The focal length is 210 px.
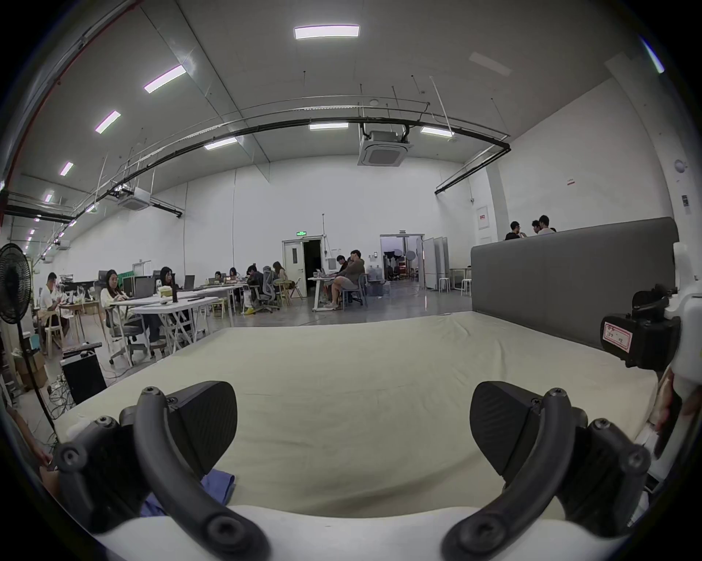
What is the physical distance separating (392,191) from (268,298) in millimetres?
5863

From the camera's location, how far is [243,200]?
682.5 centimetres

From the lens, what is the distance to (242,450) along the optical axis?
0.319 metres

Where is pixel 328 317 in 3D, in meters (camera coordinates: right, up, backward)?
(-0.445, -0.708, -4.031)

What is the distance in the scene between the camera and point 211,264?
6813 mm

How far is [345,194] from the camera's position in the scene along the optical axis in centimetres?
719.6

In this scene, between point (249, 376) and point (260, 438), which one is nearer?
point (260, 438)

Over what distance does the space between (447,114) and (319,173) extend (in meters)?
4.895

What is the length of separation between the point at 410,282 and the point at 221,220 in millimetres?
7902

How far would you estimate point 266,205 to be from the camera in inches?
273.01

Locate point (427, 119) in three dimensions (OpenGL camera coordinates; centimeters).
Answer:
(214.8, 458.6, -446.4)

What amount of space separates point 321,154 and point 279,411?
8.278 meters

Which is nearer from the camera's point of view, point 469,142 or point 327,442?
point 327,442

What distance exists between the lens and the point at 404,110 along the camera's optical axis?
315.5 cm

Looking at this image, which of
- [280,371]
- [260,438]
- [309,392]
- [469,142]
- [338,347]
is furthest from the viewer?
[469,142]

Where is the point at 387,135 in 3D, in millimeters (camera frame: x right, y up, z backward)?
(722, 2919, -3464)

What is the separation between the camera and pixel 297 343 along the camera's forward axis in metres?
1.086

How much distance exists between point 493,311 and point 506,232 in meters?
7.486

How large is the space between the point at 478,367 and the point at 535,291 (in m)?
0.607

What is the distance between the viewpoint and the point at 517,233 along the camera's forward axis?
10.845 feet

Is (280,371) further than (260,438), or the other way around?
(280,371)

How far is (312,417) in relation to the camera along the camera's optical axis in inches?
18.50

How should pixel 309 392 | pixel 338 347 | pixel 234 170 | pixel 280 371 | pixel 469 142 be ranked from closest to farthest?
1. pixel 309 392
2. pixel 280 371
3. pixel 338 347
4. pixel 469 142
5. pixel 234 170
